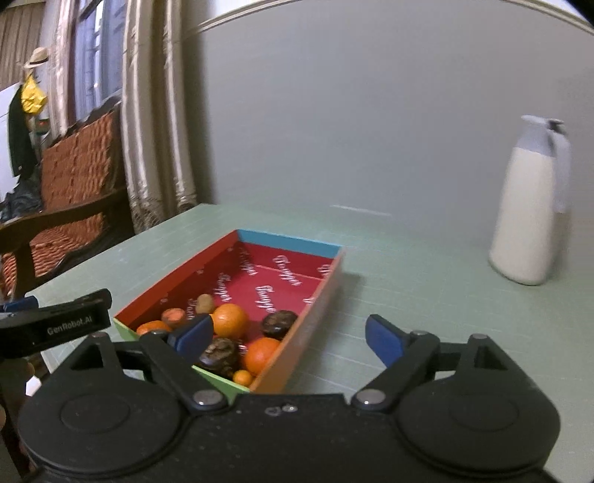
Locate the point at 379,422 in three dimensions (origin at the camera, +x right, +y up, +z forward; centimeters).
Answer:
(1.9, -3.6, 4.8)

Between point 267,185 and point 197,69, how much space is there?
405 mm

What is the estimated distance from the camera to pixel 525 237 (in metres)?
0.296

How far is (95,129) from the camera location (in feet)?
2.523

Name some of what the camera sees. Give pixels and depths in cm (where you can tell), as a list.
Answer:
- grey lid (536, 135)
- small brownish kiwi-like fruit (205, 303): 29.7 cm

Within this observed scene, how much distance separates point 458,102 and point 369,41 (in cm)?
20.5

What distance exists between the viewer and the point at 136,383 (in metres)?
0.057

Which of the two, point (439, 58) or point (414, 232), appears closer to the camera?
point (439, 58)

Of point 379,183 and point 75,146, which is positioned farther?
point 75,146

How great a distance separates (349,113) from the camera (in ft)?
1.607

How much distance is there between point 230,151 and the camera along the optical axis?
67.6 centimetres

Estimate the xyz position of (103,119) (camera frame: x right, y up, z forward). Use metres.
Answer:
(-0.657, 0.473, 0.724)

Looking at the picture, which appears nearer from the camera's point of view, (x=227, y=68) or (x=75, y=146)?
(x=227, y=68)

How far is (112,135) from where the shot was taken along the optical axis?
698 mm

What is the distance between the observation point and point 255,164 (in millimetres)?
654

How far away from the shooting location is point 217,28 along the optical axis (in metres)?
0.534

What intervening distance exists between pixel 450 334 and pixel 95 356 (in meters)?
0.318

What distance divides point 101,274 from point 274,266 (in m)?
0.304
